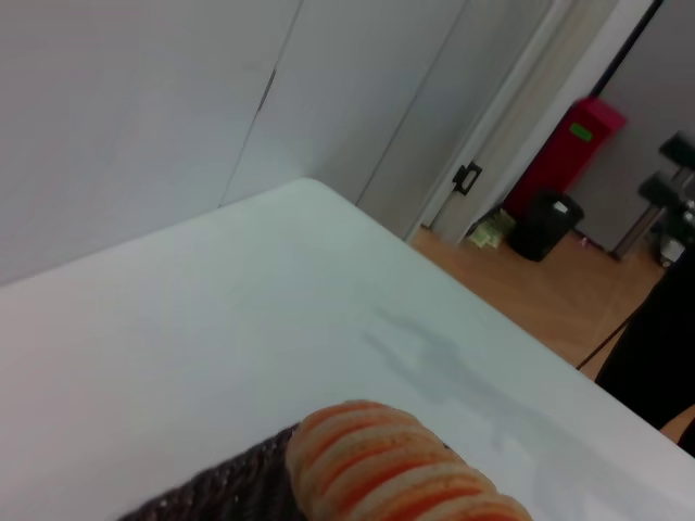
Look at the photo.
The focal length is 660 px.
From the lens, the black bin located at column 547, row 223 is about 8 ft away.
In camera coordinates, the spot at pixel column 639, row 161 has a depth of 9 ft.
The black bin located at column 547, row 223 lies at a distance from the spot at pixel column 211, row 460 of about 7 ft.
